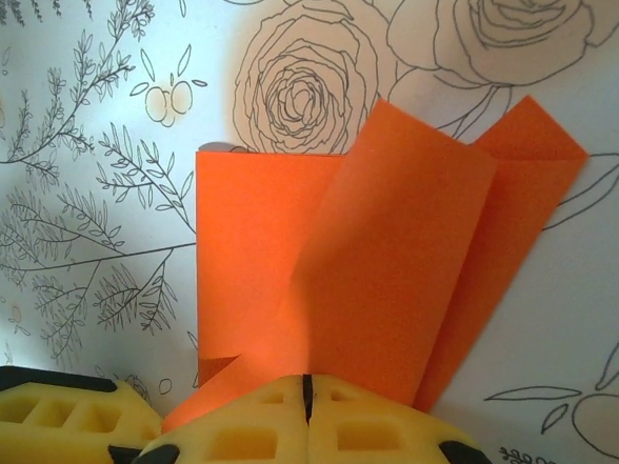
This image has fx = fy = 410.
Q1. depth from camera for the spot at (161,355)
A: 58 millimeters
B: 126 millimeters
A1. B

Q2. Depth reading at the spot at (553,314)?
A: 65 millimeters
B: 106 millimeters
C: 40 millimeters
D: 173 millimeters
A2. A

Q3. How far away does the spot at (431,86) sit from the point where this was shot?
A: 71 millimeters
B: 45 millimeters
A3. A

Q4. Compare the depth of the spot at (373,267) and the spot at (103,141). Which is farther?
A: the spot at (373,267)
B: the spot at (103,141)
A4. B

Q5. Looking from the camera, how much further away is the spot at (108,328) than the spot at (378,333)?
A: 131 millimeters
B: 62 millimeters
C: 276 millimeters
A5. B

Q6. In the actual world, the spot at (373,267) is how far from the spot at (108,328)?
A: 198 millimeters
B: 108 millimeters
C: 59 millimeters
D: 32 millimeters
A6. B

